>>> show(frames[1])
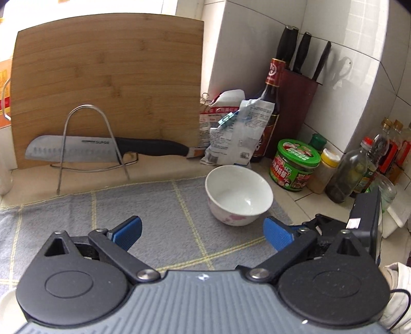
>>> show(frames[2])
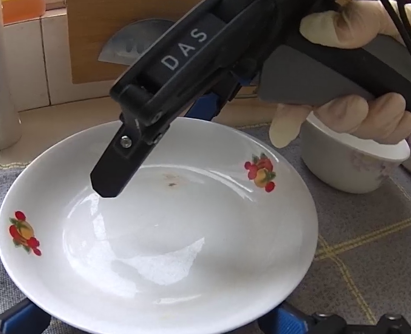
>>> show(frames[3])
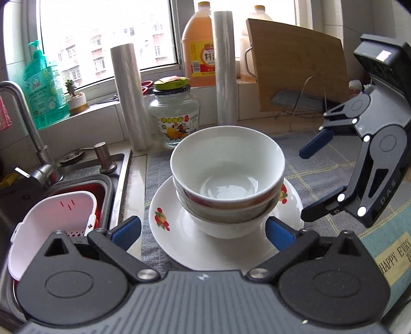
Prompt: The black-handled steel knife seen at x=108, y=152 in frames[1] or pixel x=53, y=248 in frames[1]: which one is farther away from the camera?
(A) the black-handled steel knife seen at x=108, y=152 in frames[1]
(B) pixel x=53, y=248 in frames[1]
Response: A

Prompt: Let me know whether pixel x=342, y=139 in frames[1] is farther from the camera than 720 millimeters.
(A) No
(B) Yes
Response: A

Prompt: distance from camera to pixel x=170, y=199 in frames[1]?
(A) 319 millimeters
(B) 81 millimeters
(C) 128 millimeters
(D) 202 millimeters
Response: A

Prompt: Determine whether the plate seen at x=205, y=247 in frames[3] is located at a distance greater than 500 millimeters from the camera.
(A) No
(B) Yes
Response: A

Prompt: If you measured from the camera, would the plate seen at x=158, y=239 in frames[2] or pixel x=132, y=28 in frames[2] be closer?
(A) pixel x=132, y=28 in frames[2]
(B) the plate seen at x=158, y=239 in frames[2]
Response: B

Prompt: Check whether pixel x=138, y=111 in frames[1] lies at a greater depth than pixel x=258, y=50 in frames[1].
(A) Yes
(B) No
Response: B

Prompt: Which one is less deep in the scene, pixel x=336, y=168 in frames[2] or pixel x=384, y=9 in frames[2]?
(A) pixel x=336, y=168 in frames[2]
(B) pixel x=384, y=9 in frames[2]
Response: B

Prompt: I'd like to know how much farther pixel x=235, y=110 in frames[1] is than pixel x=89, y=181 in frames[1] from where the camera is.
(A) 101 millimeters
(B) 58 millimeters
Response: A

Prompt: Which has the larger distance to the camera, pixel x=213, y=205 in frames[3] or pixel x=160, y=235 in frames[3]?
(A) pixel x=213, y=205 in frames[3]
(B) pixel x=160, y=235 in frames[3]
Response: B

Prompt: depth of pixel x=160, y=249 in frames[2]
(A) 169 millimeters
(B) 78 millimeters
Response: A

